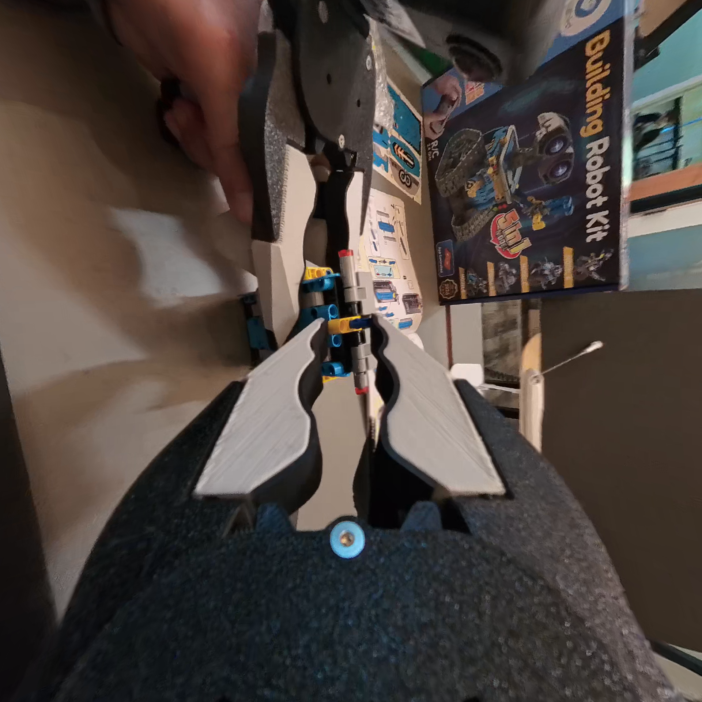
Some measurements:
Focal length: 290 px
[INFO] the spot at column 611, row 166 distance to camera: 0.310 metres.
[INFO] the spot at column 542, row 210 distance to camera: 0.361 metres.
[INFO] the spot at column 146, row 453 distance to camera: 0.185 metres.
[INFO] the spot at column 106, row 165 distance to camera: 0.170 metres.
